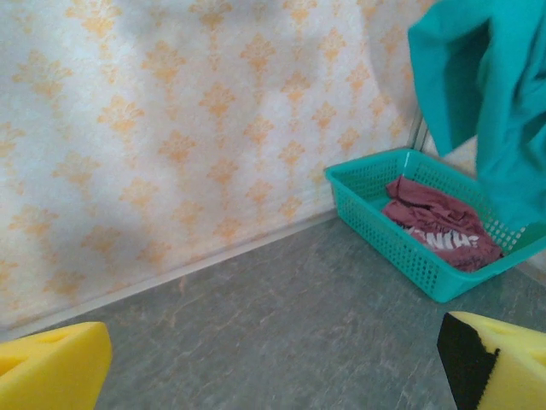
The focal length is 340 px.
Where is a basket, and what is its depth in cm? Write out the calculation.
Position in the image: (384, 243)
Edge pixels: (332, 166), (505, 270)
Span in pixels = √((505 - 332)² + (270 - 166)²) = 202 px
Real span ≈ 35.2 cm
Depth = focal length · real span / span in pixels = 340 · 35.2 / 202 = 59.2 cm
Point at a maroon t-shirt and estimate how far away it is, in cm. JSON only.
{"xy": [439, 225], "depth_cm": 64.2}
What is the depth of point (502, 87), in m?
0.273
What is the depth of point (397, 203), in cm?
73.3
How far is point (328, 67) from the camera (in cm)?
58.5
